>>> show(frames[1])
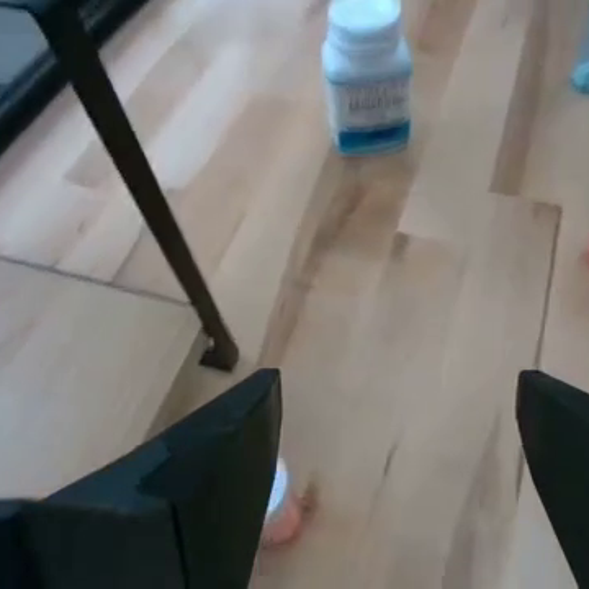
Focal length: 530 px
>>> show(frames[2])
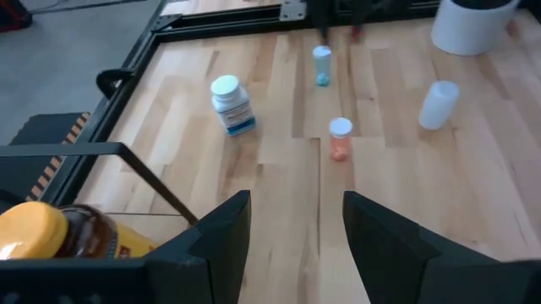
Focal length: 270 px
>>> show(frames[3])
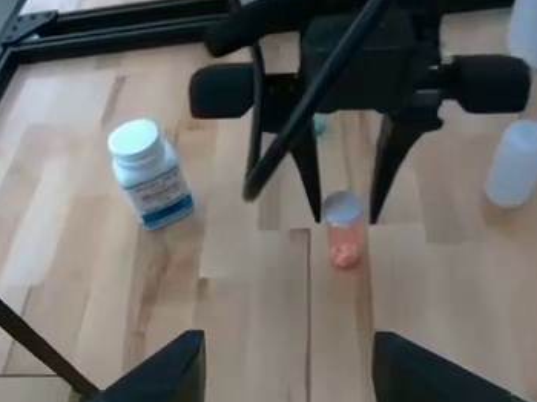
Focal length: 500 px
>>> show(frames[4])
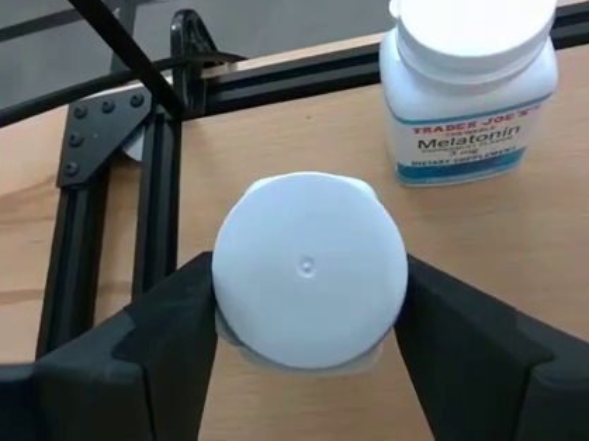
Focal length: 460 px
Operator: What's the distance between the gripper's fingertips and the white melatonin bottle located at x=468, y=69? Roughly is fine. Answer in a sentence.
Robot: The straight-line distance between the gripper tips and the white melatonin bottle located at x=468, y=69 is 7 cm.
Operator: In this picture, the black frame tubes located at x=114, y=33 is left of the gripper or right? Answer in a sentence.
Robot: Aligning the TCP with the black frame tubes located at x=114, y=33 requires a shift to the left.
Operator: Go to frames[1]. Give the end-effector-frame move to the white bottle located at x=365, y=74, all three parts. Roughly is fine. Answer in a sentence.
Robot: To bring the fingertips to the white bottle located at x=365, y=74, the gripper must move 0 cm to the left, 7 cm up and 21 cm forward.
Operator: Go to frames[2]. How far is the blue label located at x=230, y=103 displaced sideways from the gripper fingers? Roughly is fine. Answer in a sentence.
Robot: To line the gripper up with the blue label located at x=230, y=103, it needs to move 7 cm to the left.
